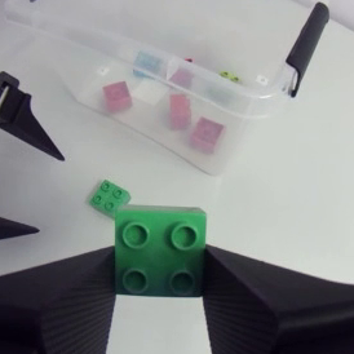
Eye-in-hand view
The photo places the black handle at pixel (308, 35) at a depth of 0.182 meters.
The distance of the green duplo brick at pixel (163, 253) from pixel (151, 328) is about 0.217 meters.
The range from the camera to pixel (21, 39) is 0.453 meters.
